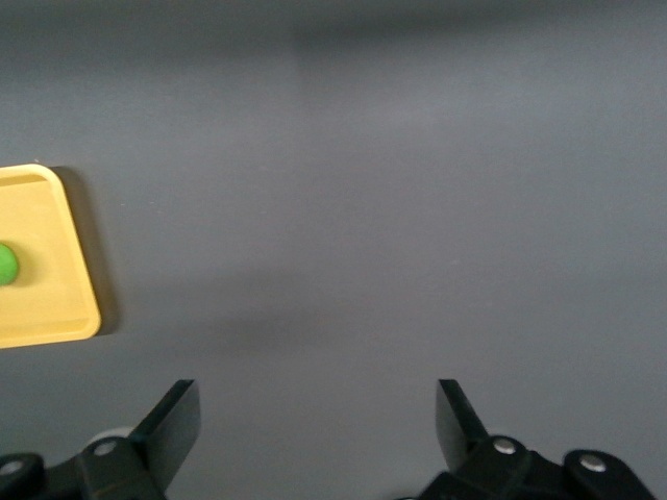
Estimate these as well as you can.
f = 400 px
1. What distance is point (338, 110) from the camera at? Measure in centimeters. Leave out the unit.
54.3
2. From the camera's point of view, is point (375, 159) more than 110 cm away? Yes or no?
No.
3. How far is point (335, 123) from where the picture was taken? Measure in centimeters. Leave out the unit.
54.7
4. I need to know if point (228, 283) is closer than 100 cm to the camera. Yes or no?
Yes.
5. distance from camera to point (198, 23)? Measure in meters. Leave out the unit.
0.521
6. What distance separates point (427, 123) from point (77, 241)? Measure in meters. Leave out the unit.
0.517
